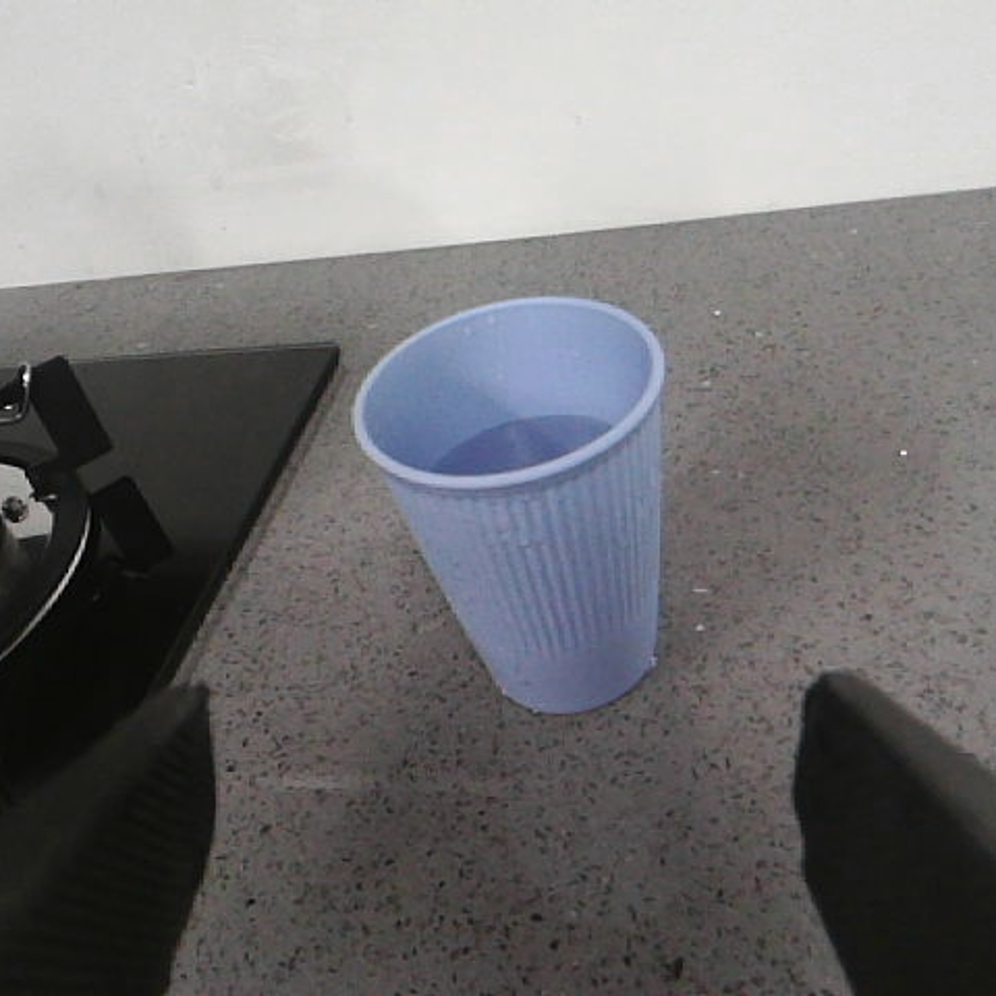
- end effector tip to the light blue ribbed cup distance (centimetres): 20.2
